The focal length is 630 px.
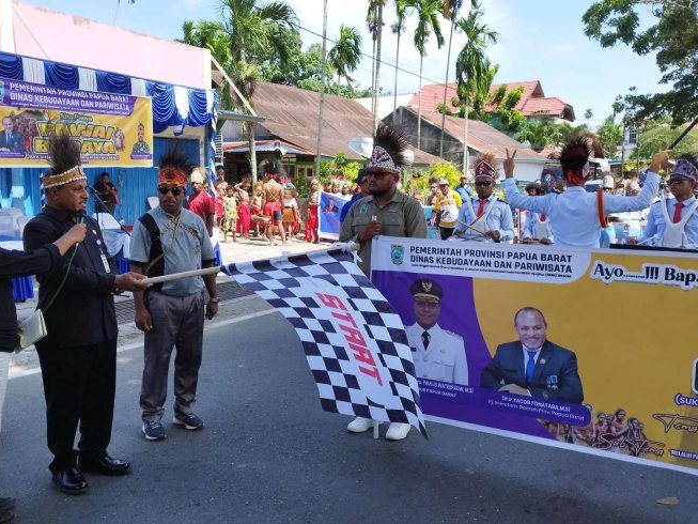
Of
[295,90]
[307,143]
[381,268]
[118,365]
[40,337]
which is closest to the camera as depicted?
[40,337]

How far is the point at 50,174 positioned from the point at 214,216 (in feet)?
16.9

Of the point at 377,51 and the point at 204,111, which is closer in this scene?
the point at 204,111

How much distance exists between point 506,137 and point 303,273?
47.0m

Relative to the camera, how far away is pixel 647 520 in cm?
331

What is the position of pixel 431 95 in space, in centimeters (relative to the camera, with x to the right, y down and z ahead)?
(730, -1486, 5685)

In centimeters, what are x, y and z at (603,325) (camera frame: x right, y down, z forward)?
(129, 32, 331)

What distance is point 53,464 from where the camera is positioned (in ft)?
11.4

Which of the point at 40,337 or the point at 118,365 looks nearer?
the point at 40,337

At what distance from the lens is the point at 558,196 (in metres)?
5.44

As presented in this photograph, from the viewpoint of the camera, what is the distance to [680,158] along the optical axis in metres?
6.29

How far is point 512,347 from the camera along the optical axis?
11.6 feet

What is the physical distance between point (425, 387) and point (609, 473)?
121cm

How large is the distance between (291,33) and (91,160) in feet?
52.5

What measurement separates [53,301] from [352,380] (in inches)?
68.1

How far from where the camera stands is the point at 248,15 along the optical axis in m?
22.4

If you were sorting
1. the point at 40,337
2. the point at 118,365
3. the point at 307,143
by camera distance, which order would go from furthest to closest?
the point at 307,143 > the point at 118,365 > the point at 40,337

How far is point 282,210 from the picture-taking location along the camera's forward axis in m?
16.9

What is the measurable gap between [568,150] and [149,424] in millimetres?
3991

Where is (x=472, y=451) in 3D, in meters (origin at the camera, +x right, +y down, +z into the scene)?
(0.80, 1.23, 4.14)

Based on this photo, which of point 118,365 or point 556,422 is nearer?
point 556,422

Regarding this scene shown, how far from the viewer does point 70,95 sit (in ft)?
29.2

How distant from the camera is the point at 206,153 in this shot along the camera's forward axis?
13.0 m
